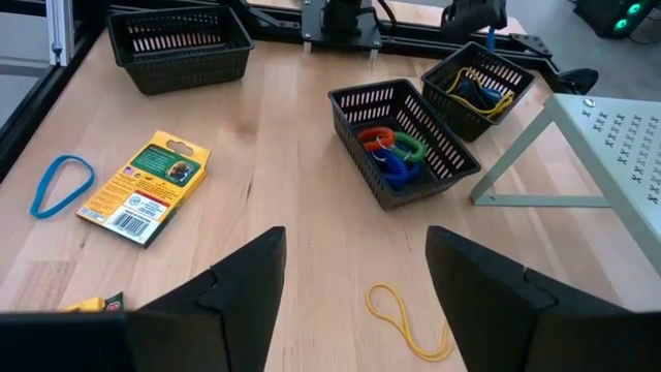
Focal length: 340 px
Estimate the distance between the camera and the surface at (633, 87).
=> ~90.4 in
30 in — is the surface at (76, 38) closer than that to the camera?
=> Yes
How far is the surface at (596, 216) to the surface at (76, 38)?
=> ~27.9 in
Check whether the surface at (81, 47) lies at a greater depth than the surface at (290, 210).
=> Yes
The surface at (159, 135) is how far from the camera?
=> ~14.1 in
